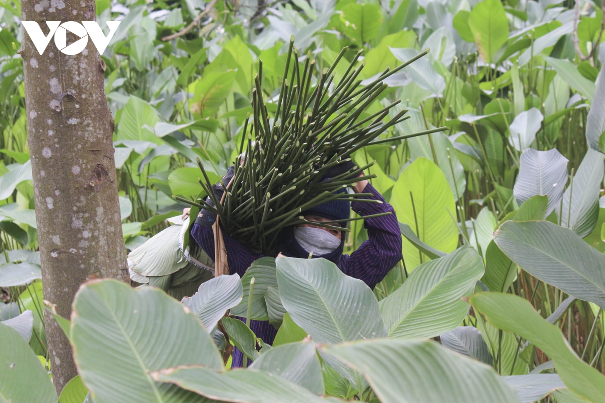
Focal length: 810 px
### nearer the camera? the surface at <215, 294> or the person carrying bundle at <318, 243>
Tell me briefly.
Going with the surface at <215, 294>.

### Camera distance of the large green leaf at <426, 208>? Tell me briefly.
Depth: 2.72 m.

### The white face mask at <315, 240> to the large green leaf at <426, 208>, how far? Tell me briefly.
About 0.58 m.

### Depth of the white face mask from the viewer? Answer in a sentence.
I'd estimate 2.29 m.

### Estimate the camera's range to the surface at <33, 14>. Tell me briefly.
Roughly 2.07 m from the viewpoint.

### Compute the depth of the surface at <260, 185> in camera coordinates. Tell me briefly.
Roughly 2.14 m.

### Camera distance of the surface at <597, 263>? Tell me briefly.
Roughly 2.05 m.

